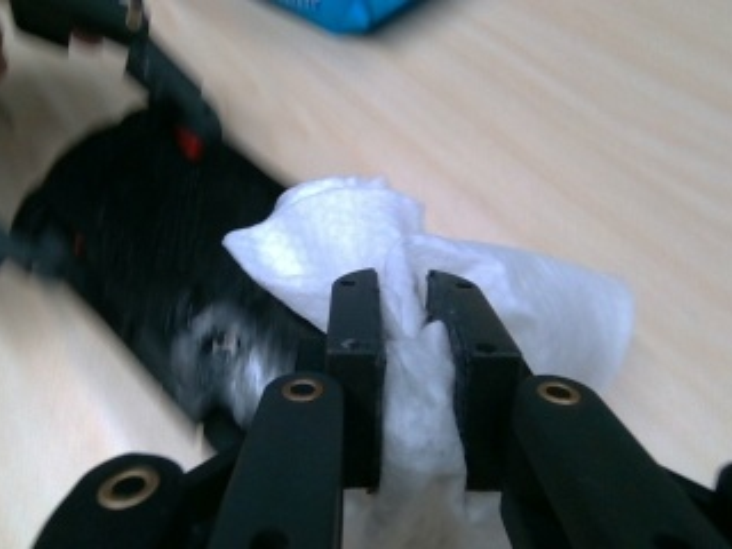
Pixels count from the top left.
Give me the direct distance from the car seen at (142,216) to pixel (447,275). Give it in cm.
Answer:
~10.4 cm
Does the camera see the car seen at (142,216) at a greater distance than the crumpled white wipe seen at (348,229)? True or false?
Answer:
true
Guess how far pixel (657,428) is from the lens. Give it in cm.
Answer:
Looks like 14.2 cm.
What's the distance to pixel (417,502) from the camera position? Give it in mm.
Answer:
I'd estimate 77 mm.
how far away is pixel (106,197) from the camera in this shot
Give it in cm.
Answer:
Estimated at 15.7 cm.
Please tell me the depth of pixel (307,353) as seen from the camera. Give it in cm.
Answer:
Looks like 8.3 cm.
